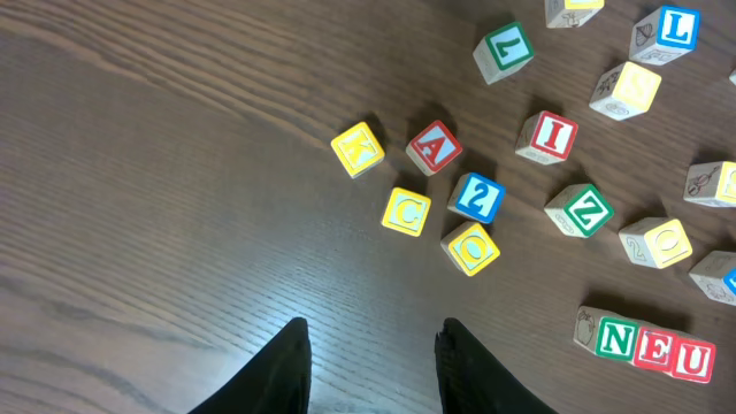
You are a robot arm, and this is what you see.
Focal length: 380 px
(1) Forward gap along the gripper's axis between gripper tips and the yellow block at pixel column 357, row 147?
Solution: 19.4 centimeters
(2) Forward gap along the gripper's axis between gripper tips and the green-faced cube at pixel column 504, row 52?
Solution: 22.8 centimeters
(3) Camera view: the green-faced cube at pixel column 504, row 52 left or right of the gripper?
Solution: right
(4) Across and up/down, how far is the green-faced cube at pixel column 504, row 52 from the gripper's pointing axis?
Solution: right: 9.9 centimeters, then up: 5.4 centimeters
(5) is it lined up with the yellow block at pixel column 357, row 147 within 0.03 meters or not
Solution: yes
